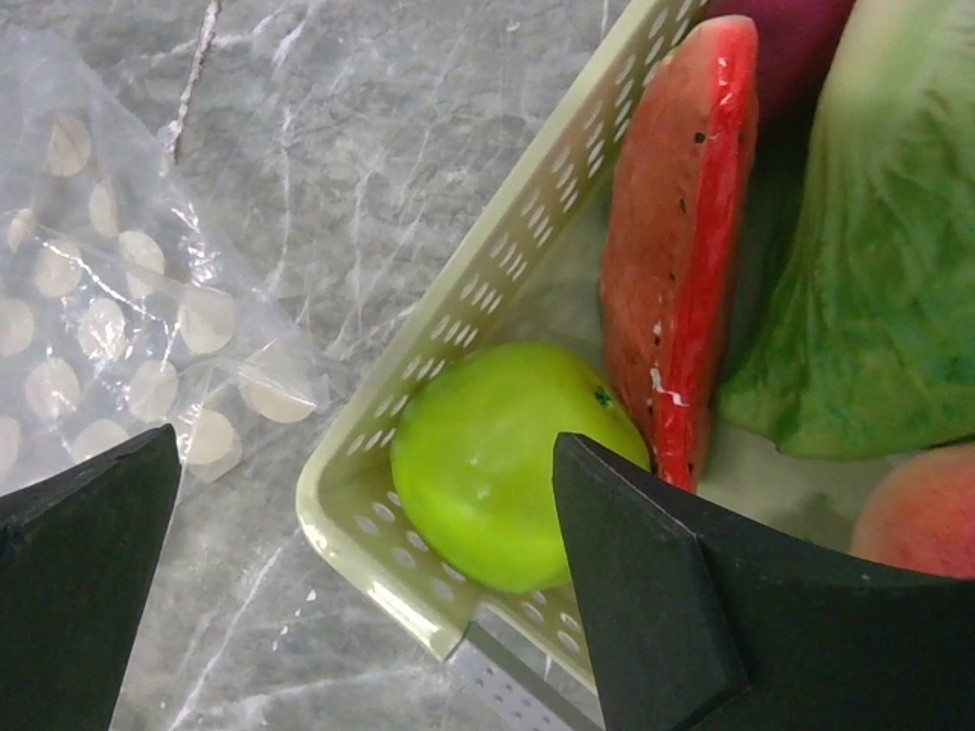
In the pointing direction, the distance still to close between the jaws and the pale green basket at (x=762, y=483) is 39 mm.
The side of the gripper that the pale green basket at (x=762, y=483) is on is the right.
